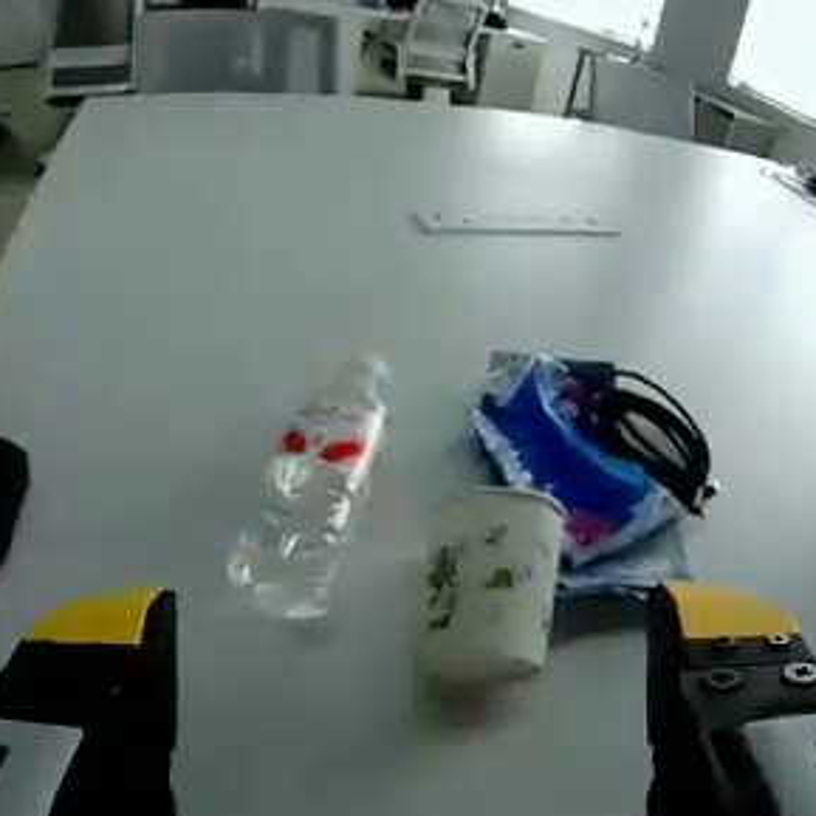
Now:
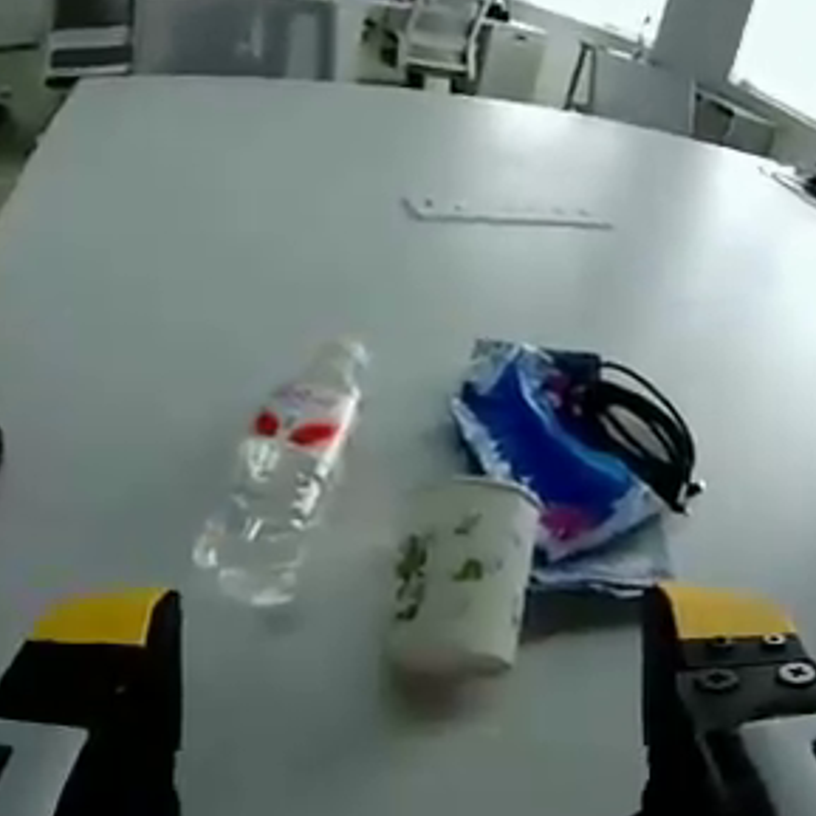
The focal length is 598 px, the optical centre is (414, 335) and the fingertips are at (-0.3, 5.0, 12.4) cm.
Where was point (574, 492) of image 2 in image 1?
[594, 499]
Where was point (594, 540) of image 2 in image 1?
[614, 545]
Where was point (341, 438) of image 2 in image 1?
[368, 454]
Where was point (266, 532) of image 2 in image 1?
[301, 548]
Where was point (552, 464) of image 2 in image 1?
[572, 472]
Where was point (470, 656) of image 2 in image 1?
[502, 661]
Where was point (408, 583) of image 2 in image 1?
[439, 592]
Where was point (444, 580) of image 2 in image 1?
[476, 589]
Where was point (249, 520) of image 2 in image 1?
[284, 537]
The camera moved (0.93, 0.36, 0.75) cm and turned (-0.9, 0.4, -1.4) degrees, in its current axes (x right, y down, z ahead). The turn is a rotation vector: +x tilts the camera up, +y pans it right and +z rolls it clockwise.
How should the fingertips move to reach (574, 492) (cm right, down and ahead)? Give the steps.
In image 1: (594, 499)
Lens distortion: too large to triangulate
Depth ≈ 31.9 cm
Right of the camera ≈ 9.0 cm
Down from the camera ≈ 8.8 cm
From the fingertips = (right, down, depth) - fingertips = (9.0, 8.8, 31.9) - (-0.3, 5.0, 12.4) = (9.3, 3.8, 19.5) cm
Between the fingers? no
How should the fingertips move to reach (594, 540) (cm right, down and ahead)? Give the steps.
In image 1: (614, 545)
Lens distortion: too large to triangulate
Depth ≈ 30.9 cm
Right of the camera ≈ 10.0 cm
Down from the camera ≈ 11.5 cm
From the fingertips = (right, down, depth) - fingertips = (10.0, 11.5, 30.9) - (-0.3, 5.0, 12.4) = (10.3, 6.5, 18.5) cm
Between the fingers? no
